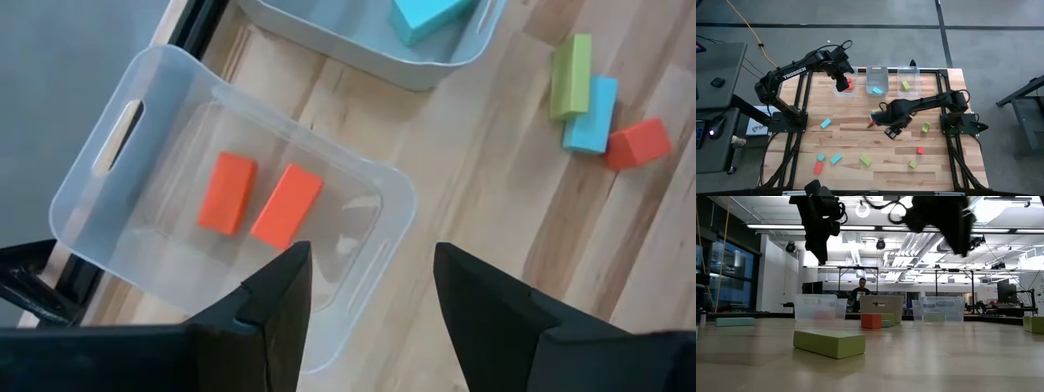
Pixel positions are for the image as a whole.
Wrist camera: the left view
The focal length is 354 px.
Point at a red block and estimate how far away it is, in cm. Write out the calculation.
Position in the image: (639, 143)
Edges: (627, 126), (643, 164)
Apparent span = √((643 − 627)² + (164 − 126)²) = 41 px
Real span ≈ 3.2 cm
Distance from the camera = focal length × real span / apparent span = 354 × 3.2 / 41 = 27.6 cm
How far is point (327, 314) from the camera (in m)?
0.293
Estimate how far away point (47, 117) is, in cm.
111.7
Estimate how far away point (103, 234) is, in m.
0.273
